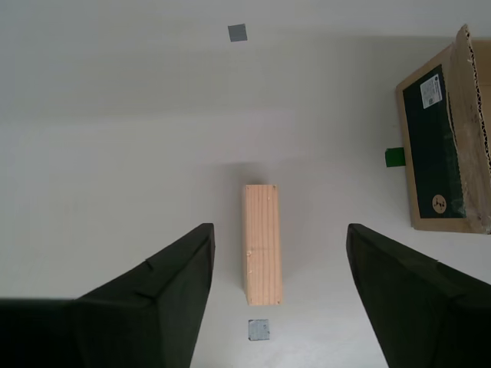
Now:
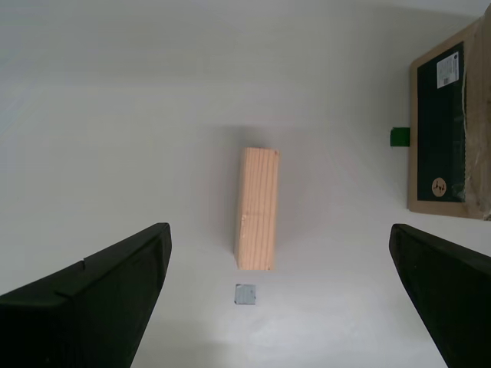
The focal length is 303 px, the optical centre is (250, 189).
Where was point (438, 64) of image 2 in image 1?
[421, 86]
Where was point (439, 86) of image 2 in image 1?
[425, 106]
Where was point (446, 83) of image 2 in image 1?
[431, 104]
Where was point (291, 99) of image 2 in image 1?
[285, 132]
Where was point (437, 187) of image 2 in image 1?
[438, 204]
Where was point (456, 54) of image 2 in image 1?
[437, 75]
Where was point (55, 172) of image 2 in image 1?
[65, 225]
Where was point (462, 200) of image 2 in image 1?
[463, 215]
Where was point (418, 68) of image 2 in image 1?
[403, 91]
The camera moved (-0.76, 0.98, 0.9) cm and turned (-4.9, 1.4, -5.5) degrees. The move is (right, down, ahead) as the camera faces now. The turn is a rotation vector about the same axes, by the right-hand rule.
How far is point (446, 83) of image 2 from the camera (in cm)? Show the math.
In image 1: (431, 104)
Lens distortion: small
Corrected for the turn = (431, 104) rotated by (4.9, -1.4, 5.5) degrees = (434, 95)
Parallax in x = 434 - 446 = -12 px
Pixels from centre = 434 - 250 = 184 px
Depth = (focal length * move right - pixels from centre * move ahead) / parallax = (303 * (-0.76) - 184 * 0.9) / (-12) = (-230.28 - 165.6) / (-12) = -395.88 / (-12) = 33.0 cm
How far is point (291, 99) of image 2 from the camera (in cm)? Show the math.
In image 1: (285, 132)
Lens distortion: small
Corrected for the turn = (285, 132) rotated by (4.9, -1.4, 5.5) degrees = (285, 108)
Parallax in y = 108 - 99 = 9 px, too small to triangulate
Estimated depth ≈ 36.8 cm
